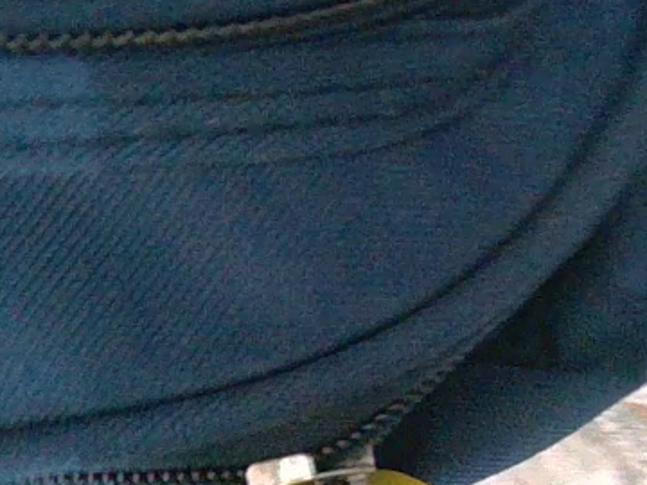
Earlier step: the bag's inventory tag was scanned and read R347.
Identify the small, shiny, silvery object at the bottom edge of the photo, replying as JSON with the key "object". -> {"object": "zipper slider"}
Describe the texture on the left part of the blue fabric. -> The blue fabric has a fine diagonal ribbed weave.
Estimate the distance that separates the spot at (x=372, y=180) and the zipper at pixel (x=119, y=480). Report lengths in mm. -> Somewhere around 41 millimetres.
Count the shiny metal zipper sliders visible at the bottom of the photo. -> There is one metal zipper slider visible.
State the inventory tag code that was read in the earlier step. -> R347
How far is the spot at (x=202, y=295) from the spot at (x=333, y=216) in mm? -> 16 millimetres
